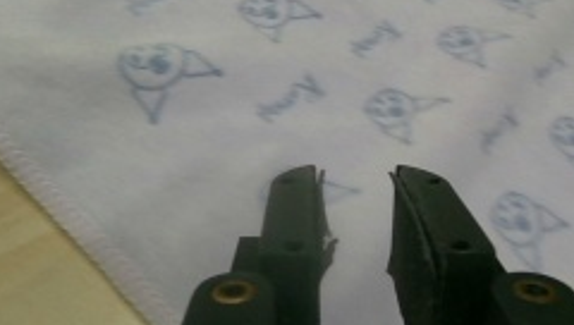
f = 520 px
(1) does point (x=441, y=268) sit closer to the lens than the stitched hem located at (x=25, y=161) does
(Y/N)
Solution: Y
(2) Give me the depth of point (x=89, y=51).
Solution: 16.7 cm
(3) I need to know which of point (x=20, y=249) and point (x=520, y=101) is farther from the camera.
Solution: point (x=520, y=101)
